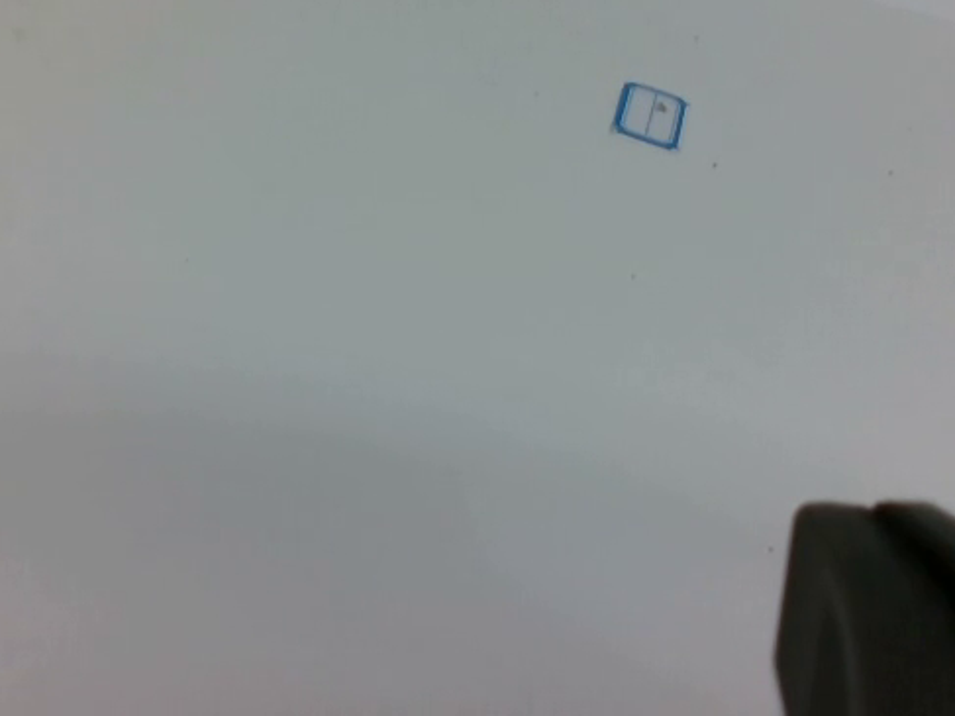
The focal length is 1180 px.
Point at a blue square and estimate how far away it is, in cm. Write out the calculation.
Pixel: (650, 112)
Edges: (618, 104), (681, 126)
Apparent size = √((681 - 618)² + (126 - 104)²) = 67 px
True size ≈ 2.2 cm
Depth = focal length × true size / apparent size = 1180 × 2.2 / 67 = 38.7 cm
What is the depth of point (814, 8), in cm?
46.7
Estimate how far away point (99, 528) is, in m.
0.24
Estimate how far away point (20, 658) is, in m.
0.22
